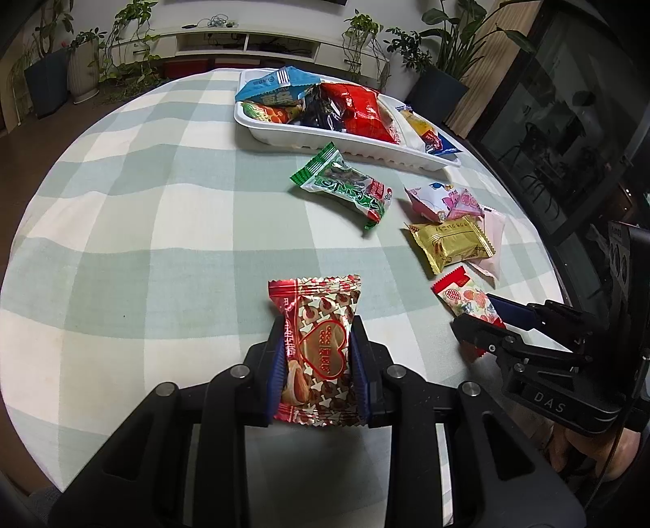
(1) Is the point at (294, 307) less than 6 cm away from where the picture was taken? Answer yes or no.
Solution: No.
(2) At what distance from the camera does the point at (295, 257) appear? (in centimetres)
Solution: It's about 15.8 cm away.
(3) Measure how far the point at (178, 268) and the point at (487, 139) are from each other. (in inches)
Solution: approx 126.4 in
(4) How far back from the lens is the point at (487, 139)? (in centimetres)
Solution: Estimated at 215.8 cm.
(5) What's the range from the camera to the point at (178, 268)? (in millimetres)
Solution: 129 mm.
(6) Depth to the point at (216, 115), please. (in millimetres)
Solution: Approximately 226 mm.
